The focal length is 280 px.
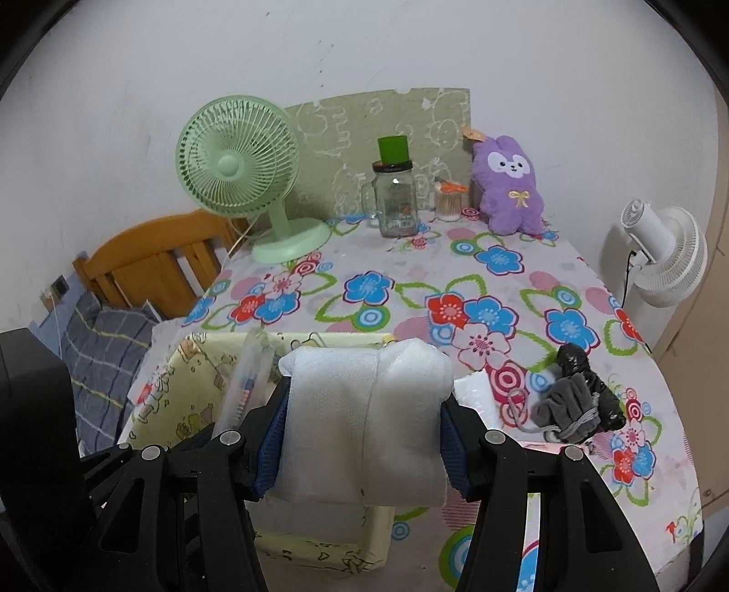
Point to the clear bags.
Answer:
(248, 378)

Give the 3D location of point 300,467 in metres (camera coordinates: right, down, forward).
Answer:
(-0.023, 0.057, 0.090)

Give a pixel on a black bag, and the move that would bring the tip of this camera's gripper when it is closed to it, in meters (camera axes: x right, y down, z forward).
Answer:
[579, 364], offset (0.198, 0.012, 0.069)

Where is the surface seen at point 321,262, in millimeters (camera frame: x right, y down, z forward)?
(-71, -88, 485)

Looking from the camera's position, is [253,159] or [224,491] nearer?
[224,491]

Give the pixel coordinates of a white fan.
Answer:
(661, 255)

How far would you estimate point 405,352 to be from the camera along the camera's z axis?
0.11 metres

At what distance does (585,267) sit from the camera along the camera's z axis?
1.192 feet

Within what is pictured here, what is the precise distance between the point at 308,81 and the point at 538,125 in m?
0.51

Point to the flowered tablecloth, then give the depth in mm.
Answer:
(501, 283), 365 mm

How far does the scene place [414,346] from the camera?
10.9cm

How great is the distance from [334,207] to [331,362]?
58.4cm

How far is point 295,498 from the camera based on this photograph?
0.09 m

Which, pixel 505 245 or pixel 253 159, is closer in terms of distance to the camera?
pixel 253 159

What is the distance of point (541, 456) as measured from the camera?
6.6cm

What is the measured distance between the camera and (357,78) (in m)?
0.42

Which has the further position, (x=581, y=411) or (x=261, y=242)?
(x=261, y=242)

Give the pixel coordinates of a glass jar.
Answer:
[397,201]

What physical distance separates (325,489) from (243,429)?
0.04 meters

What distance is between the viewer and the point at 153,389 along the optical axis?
181 millimetres

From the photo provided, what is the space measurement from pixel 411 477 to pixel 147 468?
8.7 cm

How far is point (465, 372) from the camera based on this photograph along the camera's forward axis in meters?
0.27

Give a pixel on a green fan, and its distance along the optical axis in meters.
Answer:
[237,169], 0.351 meters
